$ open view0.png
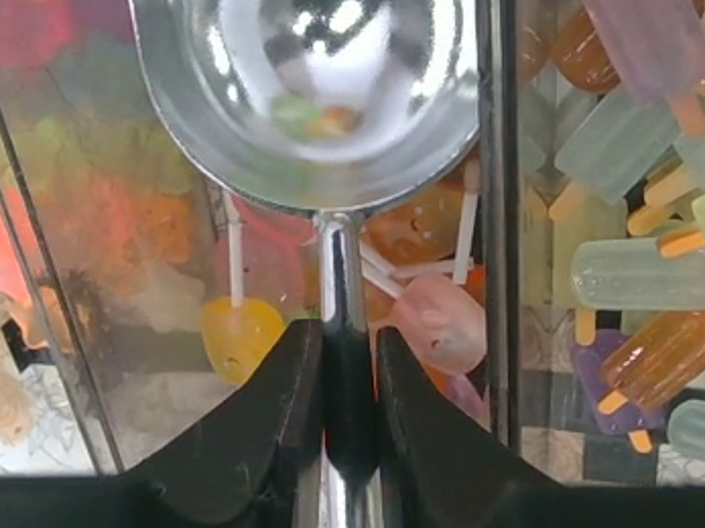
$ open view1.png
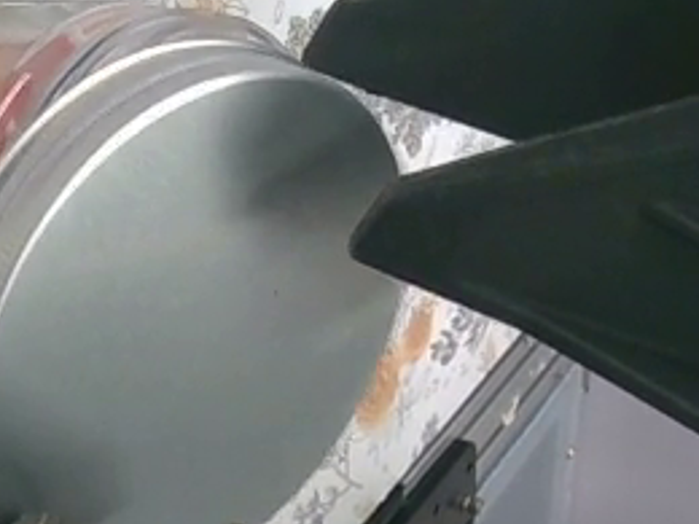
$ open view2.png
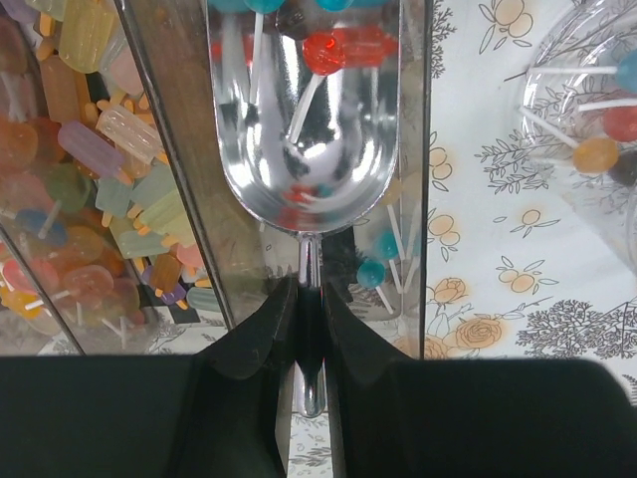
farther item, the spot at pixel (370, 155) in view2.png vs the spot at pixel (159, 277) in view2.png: The spot at pixel (159, 277) in view2.png
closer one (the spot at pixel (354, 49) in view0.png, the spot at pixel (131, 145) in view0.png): The spot at pixel (354, 49) in view0.png
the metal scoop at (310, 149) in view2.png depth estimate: 13.2 cm
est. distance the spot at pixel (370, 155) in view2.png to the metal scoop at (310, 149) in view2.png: 2.0 cm
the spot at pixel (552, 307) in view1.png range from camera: 15.2 cm
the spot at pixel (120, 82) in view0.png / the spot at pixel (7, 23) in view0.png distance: 3.2 cm
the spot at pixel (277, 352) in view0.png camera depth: 12.7 cm
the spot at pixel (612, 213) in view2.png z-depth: 18.4 cm
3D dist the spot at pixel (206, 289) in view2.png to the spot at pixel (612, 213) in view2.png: 21.5 cm
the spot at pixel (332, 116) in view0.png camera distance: 14.1 cm
